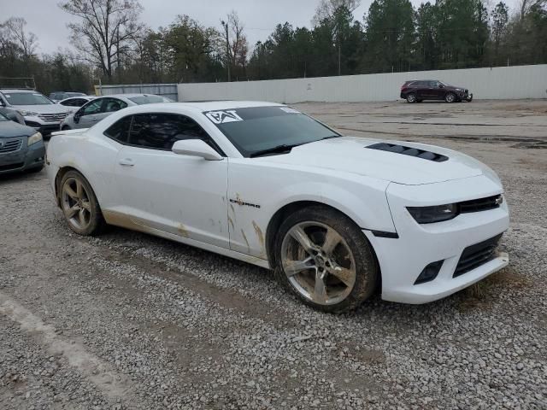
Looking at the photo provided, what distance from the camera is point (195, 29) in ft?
209

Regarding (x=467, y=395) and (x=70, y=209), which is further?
(x=70, y=209)

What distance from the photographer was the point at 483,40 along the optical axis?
51.2m

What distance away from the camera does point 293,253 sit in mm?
3127

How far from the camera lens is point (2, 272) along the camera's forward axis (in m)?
3.93

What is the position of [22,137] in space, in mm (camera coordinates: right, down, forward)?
(-4680, -1252, 8008)

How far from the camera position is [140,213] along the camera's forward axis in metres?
4.09

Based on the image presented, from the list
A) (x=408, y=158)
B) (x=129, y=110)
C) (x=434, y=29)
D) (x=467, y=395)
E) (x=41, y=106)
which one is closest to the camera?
(x=467, y=395)

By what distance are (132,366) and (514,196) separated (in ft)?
17.7

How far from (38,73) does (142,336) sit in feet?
164

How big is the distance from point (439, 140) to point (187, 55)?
5851 cm

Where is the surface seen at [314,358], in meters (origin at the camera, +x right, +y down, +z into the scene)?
(0.25, 0.92, 2.57)

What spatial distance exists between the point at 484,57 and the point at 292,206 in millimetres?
55799

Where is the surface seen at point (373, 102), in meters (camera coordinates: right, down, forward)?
(7.80, -7.93, 33.34)

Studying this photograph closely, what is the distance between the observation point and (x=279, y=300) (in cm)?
326

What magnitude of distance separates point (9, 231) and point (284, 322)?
3901 millimetres

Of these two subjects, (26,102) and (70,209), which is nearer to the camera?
(70,209)

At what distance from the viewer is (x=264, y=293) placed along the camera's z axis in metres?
3.38

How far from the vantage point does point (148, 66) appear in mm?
58844

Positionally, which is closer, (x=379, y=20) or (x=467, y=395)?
(x=467, y=395)

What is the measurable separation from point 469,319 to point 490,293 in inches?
17.7

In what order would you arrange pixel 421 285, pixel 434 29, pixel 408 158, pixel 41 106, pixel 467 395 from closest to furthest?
pixel 467 395 < pixel 421 285 < pixel 408 158 < pixel 41 106 < pixel 434 29

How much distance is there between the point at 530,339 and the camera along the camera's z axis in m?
2.64
